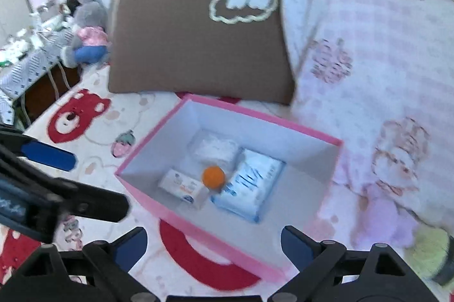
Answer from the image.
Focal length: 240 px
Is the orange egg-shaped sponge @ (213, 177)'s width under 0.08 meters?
yep
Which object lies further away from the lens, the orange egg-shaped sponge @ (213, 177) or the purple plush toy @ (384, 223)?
orange egg-shaped sponge
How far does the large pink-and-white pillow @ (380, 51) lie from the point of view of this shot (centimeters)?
24.8
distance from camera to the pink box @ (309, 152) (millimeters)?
361
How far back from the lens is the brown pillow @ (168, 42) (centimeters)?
51.0
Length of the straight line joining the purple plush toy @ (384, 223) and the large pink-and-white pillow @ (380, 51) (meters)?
0.257
